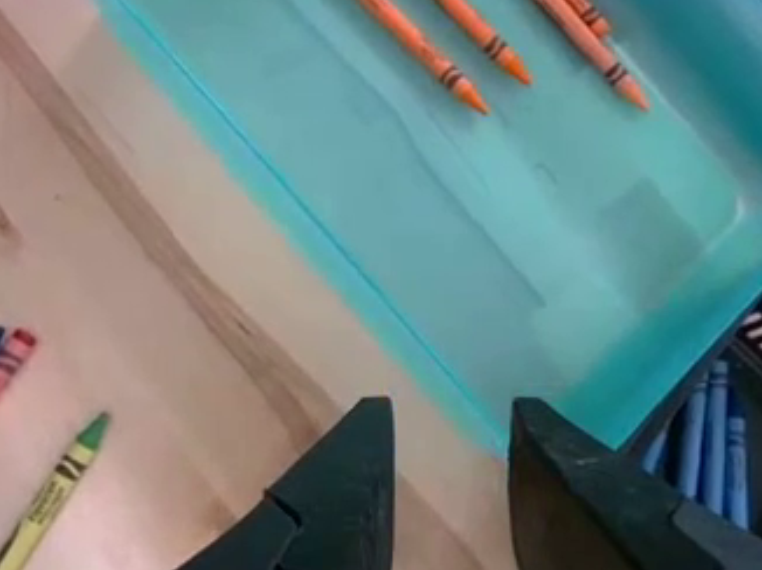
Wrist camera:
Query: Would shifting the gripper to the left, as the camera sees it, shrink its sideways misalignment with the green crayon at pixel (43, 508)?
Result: Yes
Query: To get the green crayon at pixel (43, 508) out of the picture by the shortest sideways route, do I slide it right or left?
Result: Left
